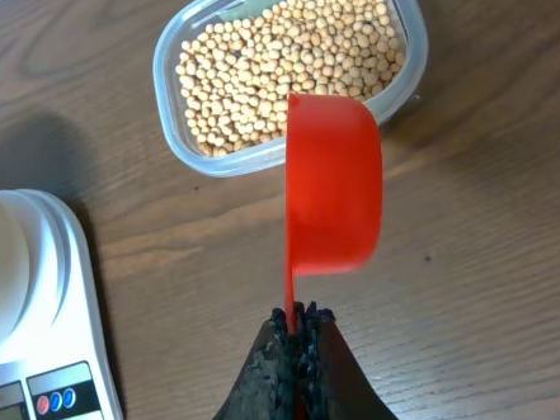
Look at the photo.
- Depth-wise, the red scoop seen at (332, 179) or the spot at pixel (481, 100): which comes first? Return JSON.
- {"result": "red scoop seen at (332, 179)"}
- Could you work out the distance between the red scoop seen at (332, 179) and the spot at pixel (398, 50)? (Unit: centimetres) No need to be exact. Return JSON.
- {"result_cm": 16}
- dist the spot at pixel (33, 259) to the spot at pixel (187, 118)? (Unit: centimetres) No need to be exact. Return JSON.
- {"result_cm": 17}
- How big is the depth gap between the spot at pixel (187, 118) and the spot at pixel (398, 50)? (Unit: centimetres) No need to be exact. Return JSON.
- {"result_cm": 3}
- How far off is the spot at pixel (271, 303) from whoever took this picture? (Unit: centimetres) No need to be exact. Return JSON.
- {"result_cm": 29}
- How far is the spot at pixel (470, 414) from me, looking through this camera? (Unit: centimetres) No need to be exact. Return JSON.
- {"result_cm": 24}
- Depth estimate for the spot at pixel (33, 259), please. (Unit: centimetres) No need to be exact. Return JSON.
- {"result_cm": 32}
